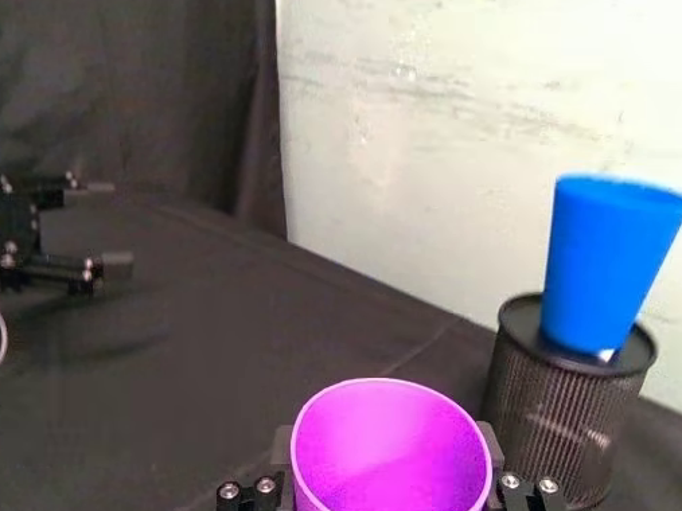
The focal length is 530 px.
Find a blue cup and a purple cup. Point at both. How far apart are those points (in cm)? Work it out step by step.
Blue cup: pixel (616, 226), depth ≈ 24.1 cm
Purple cup: pixel (392, 464), depth ≈ 16.9 cm
Gap across the image ≈ 13.7 cm
Depth gap = 24.1 - 16.9 = 7.2 cm
Total distance = √(gap across the image² + depth gap²) = √(13.7² + 7.2²) = 15.5 cm
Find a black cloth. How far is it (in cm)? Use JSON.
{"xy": [69, 479], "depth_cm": 29.3}
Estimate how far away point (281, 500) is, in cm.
13.8
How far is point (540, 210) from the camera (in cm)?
70.3
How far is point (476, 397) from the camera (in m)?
0.388
